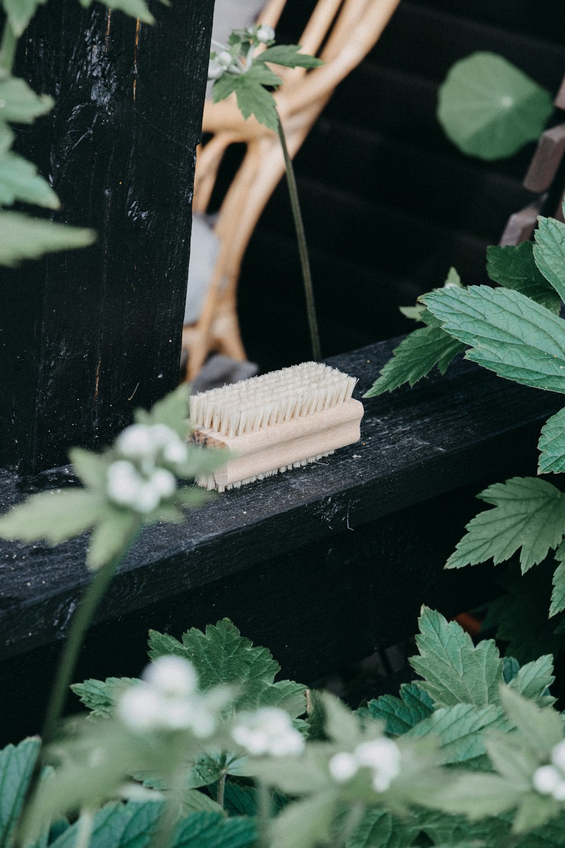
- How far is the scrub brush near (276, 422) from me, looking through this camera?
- That's 66.7 centimetres.
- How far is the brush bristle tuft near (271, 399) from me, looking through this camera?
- That's 66.6 centimetres.
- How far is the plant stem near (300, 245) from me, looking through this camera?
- That's 87.3 centimetres.
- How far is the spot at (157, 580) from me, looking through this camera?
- That's 62.1 centimetres.
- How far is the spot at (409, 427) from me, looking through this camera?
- That's 74.7 centimetres.
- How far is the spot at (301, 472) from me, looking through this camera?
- That's 69.2 centimetres.
